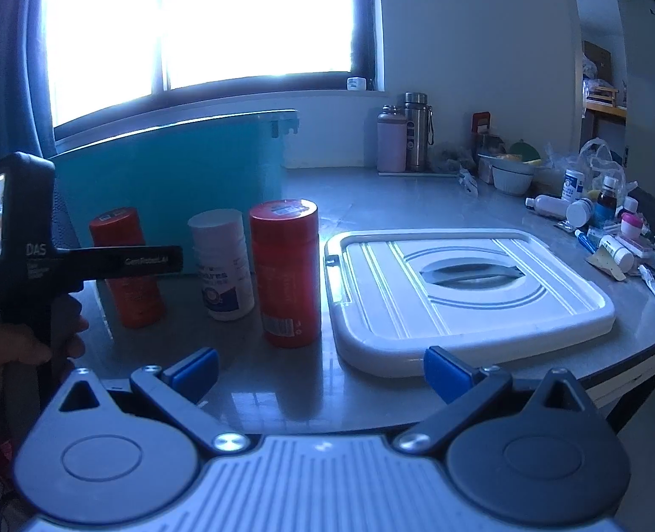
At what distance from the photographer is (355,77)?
90.8 cm

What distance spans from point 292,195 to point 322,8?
760 millimetres

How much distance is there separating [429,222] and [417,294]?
242 millimetres

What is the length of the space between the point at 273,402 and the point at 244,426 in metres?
0.027

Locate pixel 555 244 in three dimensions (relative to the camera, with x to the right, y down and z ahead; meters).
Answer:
(0.377, -0.038, 0.425)

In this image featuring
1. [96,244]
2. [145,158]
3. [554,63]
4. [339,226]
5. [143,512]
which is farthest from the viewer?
[554,63]

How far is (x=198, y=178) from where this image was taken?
28.7cm

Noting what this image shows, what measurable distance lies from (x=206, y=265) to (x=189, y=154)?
115 mm

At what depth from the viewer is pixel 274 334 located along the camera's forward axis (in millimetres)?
238

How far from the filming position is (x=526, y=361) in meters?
0.216

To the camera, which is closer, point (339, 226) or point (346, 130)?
point (339, 226)

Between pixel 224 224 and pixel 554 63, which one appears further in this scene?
pixel 554 63

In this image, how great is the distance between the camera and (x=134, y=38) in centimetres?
74.4

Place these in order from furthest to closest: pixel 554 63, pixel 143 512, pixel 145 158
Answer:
1. pixel 554 63
2. pixel 145 158
3. pixel 143 512

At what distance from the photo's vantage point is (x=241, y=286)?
26.6 cm

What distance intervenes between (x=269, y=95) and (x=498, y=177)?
66.5 centimetres

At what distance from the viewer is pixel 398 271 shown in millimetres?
325

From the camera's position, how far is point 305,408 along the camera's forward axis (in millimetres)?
194

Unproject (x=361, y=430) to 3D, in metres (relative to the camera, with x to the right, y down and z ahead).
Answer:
(0.022, 0.102, 0.177)

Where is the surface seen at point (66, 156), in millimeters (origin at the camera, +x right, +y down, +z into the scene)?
(-288, -124, 245)

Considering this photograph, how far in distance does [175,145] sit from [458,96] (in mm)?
887

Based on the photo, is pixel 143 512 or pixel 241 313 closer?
pixel 143 512

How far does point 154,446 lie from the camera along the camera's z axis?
0.047m
